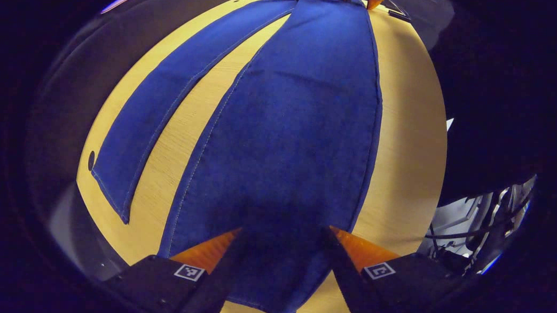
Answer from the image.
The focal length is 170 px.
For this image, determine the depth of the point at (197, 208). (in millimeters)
152
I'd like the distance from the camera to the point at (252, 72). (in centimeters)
19.4
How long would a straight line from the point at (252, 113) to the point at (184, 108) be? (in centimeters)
9.4
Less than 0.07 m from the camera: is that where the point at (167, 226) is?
No
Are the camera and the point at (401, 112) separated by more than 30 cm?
No
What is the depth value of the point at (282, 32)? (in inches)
8.6
